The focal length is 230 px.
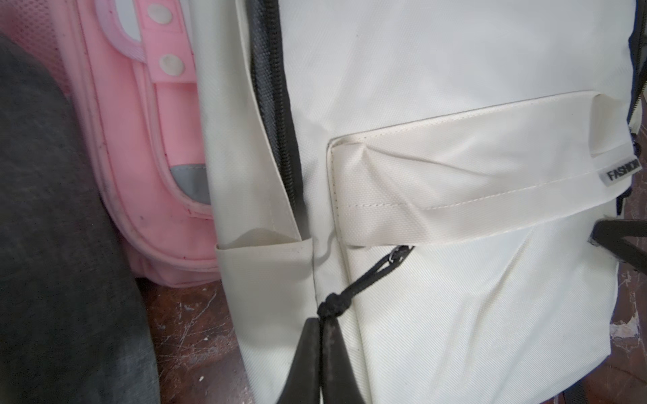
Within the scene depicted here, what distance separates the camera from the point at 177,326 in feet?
0.535

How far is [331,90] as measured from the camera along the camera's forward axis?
0.105 m

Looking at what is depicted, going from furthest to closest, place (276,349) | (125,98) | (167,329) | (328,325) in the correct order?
(167,329)
(125,98)
(276,349)
(328,325)

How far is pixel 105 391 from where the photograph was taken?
115 mm

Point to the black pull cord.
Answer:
(364, 279)

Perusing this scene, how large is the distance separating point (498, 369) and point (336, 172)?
0.516 ft

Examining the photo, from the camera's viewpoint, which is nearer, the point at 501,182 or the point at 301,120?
the point at 301,120

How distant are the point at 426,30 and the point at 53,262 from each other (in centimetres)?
21.1

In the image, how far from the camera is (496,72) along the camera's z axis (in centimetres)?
12.6

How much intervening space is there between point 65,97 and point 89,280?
3.85 inches

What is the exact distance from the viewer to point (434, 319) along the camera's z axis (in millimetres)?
125

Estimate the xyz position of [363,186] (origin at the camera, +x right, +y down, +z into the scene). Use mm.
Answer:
(20, -7, 109)

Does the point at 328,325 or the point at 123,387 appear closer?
the point at 328,325

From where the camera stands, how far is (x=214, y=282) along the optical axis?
0.173 meters

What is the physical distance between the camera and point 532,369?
153mm

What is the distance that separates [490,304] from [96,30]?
28.3cm

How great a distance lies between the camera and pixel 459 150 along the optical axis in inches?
4.75

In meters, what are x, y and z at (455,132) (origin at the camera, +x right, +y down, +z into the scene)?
(0.071, -0.034, 0.120)
